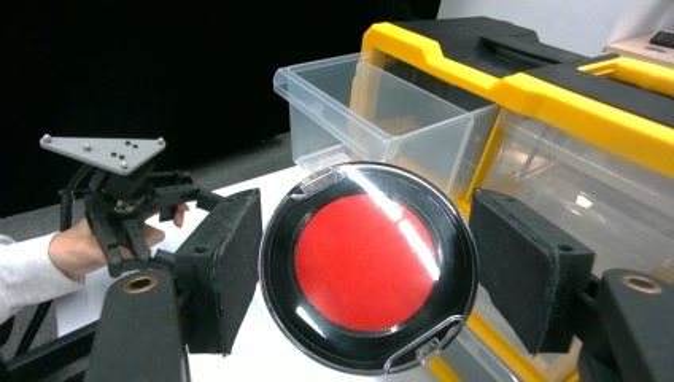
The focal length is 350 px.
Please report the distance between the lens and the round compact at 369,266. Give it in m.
0.081
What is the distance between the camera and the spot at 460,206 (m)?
0.267
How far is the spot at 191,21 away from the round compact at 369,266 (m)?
1.394
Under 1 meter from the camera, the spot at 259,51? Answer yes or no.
no
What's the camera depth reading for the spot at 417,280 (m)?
0.079
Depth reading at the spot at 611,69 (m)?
0.259
